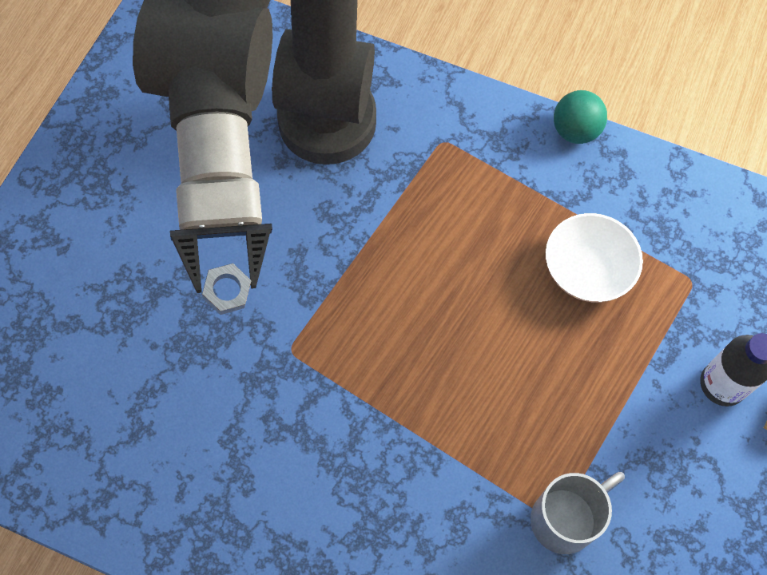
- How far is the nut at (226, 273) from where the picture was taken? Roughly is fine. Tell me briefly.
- Roughly 88 cm.
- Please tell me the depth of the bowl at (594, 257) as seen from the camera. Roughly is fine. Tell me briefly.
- Around 121 cm.
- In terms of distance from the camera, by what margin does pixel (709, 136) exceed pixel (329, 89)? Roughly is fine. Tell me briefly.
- Depth difference is 91 cm.
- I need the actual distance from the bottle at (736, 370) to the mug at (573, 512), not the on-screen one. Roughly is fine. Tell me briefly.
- I get 23 cm.
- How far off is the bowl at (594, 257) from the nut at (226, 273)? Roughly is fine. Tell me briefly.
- It comes to 52 cm.
